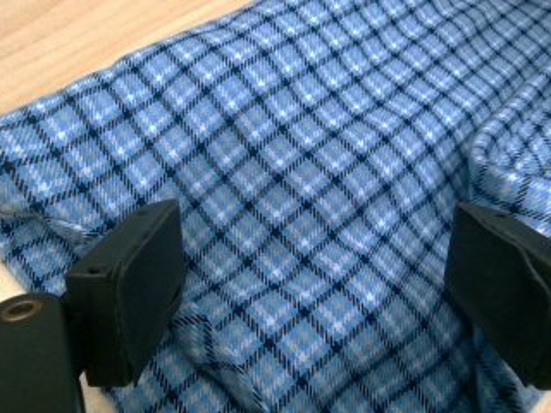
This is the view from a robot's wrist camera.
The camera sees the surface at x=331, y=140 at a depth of 4.7 in.
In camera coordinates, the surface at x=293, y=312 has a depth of 3.9 in.
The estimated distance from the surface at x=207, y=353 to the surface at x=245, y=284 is 0.8 in.
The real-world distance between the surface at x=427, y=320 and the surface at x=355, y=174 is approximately 1.9 in.
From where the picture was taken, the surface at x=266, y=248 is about 4.3 in away.
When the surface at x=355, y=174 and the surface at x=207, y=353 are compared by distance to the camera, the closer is the surface at x=207, y=353.
